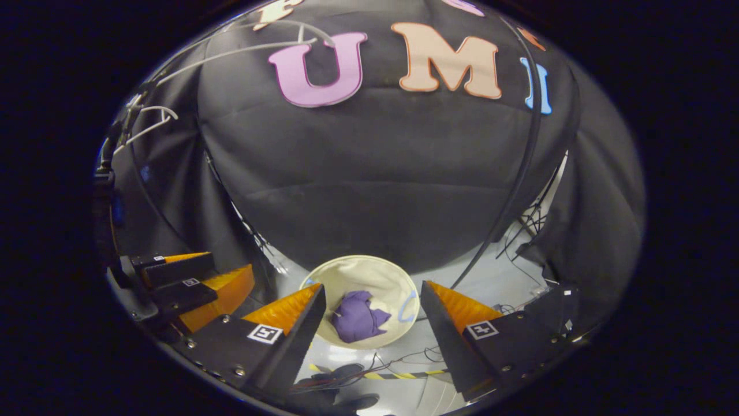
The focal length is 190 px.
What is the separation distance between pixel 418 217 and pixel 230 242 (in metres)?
0.820

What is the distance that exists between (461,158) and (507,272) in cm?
104.1

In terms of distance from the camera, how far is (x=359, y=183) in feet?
2.061

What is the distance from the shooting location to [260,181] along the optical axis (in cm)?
58.0

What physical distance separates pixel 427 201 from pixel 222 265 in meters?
1.000

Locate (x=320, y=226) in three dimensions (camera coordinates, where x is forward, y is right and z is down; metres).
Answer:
(0.764, -0.214, 0.067)

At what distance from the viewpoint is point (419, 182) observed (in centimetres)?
62.5

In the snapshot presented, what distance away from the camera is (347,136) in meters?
0.513

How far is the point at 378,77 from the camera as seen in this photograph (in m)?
0.377

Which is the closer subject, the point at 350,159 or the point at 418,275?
the point at 350,159

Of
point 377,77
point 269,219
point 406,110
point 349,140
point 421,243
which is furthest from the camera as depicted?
point 421,243

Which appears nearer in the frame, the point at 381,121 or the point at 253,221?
the point at 381,121

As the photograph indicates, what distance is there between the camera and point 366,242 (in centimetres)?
84.4

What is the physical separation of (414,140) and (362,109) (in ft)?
0.620

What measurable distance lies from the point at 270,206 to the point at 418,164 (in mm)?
585

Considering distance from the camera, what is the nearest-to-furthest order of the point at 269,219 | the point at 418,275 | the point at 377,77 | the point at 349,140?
1. the point at 377,77
2. the point at 349,140
3. the point at 269,219
4. the point at 418,275

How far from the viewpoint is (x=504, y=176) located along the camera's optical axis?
582 millimetres

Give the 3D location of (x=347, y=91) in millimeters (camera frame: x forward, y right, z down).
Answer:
(409, -66, -384)

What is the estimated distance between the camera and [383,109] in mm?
451

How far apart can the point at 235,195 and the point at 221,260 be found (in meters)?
0.370

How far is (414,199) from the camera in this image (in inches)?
26.65

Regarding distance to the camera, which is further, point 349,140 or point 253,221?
point 253,221

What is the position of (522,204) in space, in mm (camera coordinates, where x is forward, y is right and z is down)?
(735, 803, -48)
